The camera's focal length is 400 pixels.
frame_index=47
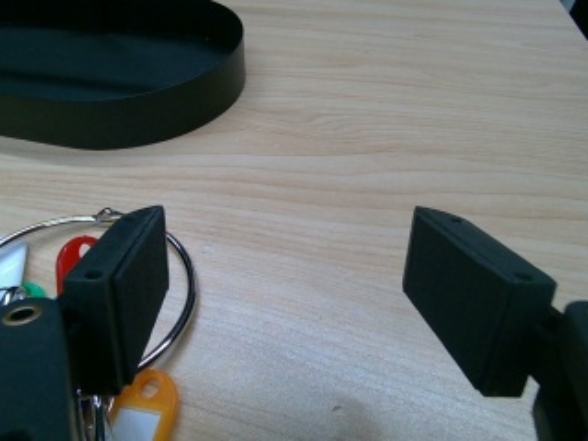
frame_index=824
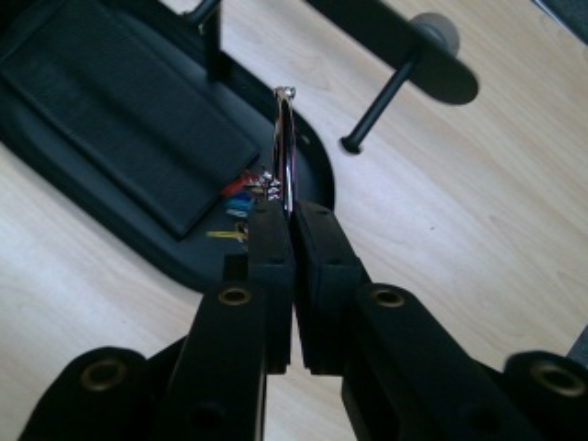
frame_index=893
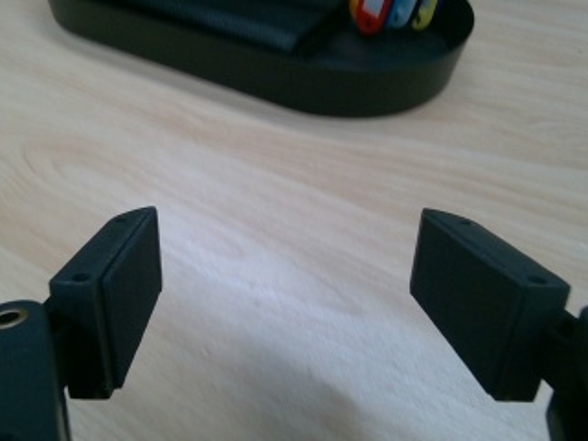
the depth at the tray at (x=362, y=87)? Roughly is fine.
20 centimeters
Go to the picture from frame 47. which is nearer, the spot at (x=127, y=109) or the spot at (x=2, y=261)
the spot at (x=2, y=261)
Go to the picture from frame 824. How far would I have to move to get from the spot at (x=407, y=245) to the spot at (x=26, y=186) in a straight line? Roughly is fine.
31 centimeters
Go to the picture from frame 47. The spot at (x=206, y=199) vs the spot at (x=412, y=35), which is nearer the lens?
the spot at (x=206, y=199)
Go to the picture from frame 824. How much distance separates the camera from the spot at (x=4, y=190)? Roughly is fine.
28 centimeters
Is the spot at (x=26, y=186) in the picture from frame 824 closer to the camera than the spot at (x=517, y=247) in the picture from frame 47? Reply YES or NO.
NO
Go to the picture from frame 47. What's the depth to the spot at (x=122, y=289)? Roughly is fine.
7 centimeters
